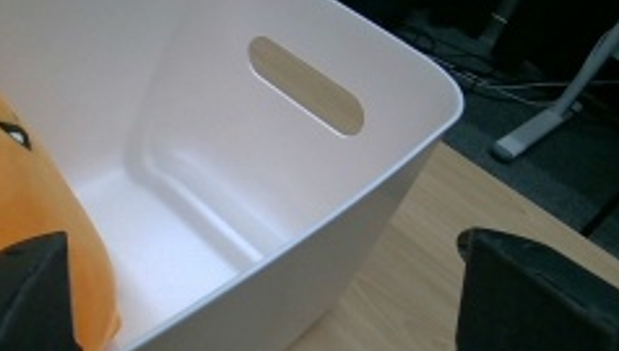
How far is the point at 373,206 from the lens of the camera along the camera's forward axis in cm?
21.4

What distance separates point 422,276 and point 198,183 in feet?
0.516

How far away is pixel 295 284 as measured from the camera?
0.204 metres

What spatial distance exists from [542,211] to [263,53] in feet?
0.867

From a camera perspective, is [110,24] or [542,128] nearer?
[110,24]

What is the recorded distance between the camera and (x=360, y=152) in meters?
0.303

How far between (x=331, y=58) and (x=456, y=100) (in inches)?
2.89

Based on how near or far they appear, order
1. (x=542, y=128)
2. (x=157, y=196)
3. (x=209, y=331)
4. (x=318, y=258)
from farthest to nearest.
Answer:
(x=542, y=128) → (x=157, y=196) → (x=318, y=258) → (x=209, y=331)

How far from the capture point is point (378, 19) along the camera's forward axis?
6.334ft

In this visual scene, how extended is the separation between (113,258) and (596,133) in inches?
75.04

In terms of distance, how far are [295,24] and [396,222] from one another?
17.0 cm

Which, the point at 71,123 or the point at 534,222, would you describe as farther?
the point at 534,222

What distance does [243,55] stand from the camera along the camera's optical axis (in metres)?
0.327

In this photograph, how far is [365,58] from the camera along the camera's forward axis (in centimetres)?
28.6

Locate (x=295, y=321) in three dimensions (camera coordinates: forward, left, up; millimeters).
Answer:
(258, 7, -67)

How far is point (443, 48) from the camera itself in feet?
6.792

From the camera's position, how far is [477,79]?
1981 millimetres

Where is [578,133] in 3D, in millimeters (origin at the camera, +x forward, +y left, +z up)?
(1900, -812, 121)

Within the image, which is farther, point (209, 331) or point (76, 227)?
point (76, 227)

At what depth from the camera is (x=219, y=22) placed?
1.063ft

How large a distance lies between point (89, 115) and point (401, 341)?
0.737 feet

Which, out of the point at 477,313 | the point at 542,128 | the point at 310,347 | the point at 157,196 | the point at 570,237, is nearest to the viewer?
the point at 477,313

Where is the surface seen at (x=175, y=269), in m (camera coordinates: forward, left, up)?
(0.317, 0.077, -0.054)
